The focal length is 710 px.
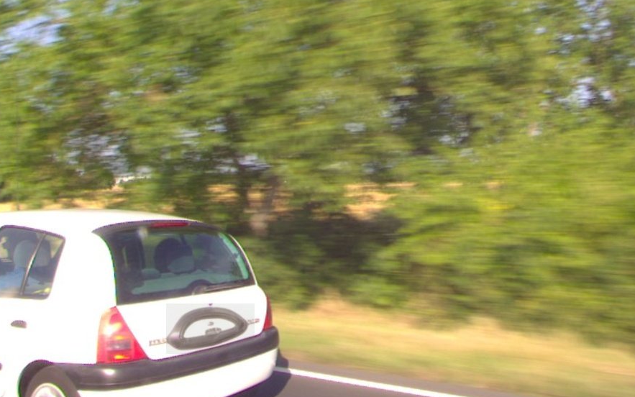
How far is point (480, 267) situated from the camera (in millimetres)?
8903

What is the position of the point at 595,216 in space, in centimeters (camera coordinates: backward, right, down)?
(-864, 349, 22)

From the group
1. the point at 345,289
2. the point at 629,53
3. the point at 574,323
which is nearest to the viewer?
the point at 574,323

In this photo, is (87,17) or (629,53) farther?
(629,53)

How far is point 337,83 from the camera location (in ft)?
27.2

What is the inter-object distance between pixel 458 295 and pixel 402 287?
2719mm

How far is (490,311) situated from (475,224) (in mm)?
1247

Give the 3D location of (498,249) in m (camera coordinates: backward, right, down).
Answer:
(-9.22, 2.40, 0.65)

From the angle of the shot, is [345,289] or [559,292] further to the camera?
[345,289]

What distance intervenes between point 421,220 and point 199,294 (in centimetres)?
697

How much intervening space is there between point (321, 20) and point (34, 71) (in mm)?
4365

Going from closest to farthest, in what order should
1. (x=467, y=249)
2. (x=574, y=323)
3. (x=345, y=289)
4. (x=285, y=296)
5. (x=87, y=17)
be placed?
(x=285, y=296), (x=574, y=323), (x=467, y=249), (x=87, y=17), (x=345, y=289)

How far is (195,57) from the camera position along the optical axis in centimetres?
974

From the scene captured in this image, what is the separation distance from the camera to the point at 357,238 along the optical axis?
14199mm

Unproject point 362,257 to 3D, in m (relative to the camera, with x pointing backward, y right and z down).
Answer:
(-12.63, 0.82, 1.02)

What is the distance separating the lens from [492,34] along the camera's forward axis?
34.8 ft

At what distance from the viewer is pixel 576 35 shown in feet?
77.0

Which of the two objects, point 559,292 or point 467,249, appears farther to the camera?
point 467,249

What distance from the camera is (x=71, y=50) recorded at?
426 inches

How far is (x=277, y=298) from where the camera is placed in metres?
3.96

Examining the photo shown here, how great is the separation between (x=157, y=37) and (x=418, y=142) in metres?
4.99

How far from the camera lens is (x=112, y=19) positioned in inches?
428

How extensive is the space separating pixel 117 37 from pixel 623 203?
284 inches
